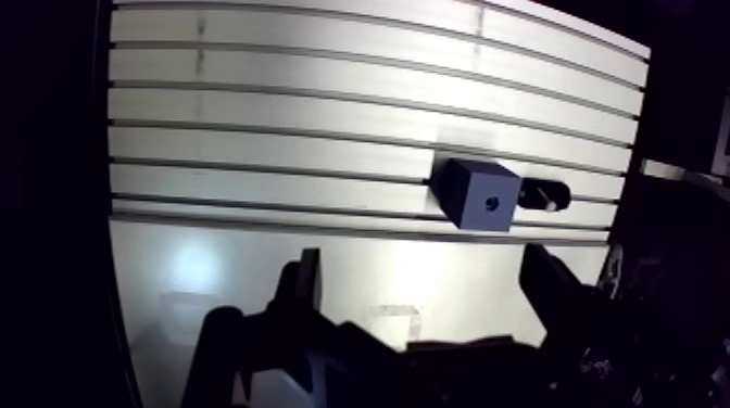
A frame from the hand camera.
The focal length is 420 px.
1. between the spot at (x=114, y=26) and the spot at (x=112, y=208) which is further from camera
spot at (x=112, y=208)
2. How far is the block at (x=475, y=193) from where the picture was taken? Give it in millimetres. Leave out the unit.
490
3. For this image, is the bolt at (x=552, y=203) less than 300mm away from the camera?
No.
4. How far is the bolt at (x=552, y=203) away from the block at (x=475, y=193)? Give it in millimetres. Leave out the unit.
143
